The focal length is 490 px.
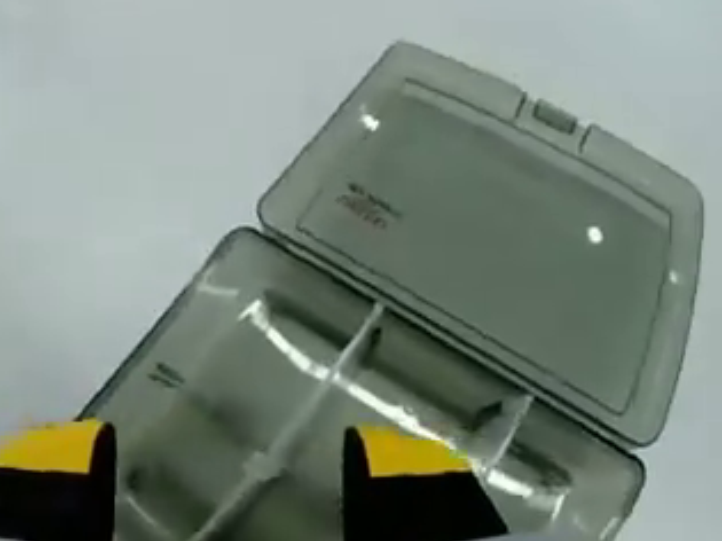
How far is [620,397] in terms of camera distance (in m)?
0.148

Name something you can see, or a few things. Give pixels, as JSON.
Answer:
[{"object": "long divider", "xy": [287, 434]}]

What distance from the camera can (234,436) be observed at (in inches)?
6.70

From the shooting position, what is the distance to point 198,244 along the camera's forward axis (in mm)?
202

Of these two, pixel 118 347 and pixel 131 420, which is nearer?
pixel 131 420

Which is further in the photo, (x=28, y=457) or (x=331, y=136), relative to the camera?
(x=331, y=136)

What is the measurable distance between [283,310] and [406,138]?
8.5 centimetres

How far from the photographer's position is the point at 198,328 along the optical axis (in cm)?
15.8

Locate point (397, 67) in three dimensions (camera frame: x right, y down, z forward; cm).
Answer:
(2.0, -8.9, 20.3)

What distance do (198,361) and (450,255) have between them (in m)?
0.102

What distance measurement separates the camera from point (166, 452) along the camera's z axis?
0.166 metres

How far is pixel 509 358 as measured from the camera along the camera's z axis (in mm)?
156

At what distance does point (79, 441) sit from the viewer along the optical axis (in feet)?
0.282

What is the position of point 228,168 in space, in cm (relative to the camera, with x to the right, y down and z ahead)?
(-6.2, -4.8, 21.7)

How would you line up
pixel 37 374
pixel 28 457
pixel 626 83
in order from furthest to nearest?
pixel 626 83 > pixel 37 374 > pixel 28 457

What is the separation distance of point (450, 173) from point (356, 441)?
115mm

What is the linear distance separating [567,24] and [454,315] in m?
0.214

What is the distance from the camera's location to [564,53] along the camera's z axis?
0.808ft
